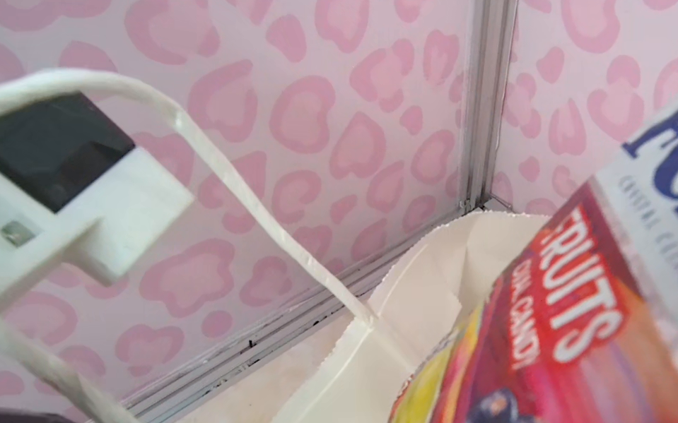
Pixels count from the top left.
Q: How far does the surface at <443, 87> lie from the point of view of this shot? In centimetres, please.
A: 56.6cm
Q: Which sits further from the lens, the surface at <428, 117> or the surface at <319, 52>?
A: the surface at <428, 117>
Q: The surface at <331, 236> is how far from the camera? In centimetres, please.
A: 58.4cm
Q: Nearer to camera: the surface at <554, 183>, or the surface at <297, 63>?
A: the surface at <297, 63>
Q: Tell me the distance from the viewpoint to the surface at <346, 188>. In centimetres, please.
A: 56.2cm
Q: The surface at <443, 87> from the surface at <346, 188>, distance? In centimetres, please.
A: 15.8cm
